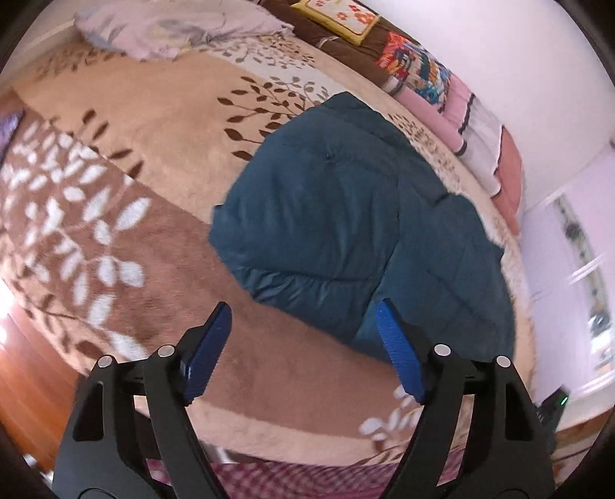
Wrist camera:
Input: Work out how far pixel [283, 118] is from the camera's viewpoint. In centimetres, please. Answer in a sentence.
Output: Pixel [283, 118] lies at roughly 31.4 centimetres from the camera.
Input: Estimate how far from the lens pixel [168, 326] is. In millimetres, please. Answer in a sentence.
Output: Pixel [168, 326] appears at a camera distance of 148 millimetres.
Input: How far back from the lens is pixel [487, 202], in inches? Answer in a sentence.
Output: The z-distance from the camera to pixel [487, 202] is 31.9 inches.
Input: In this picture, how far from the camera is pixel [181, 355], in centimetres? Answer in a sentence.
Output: The distance between the lens and pixel [181, 355] is 6.5 centimetres.
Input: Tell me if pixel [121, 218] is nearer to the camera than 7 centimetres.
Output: no
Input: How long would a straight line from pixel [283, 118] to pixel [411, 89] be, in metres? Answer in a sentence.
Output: The real-world distance between pixel [283, 118] and pixel [411, 89] is approximately 0.798 metres.
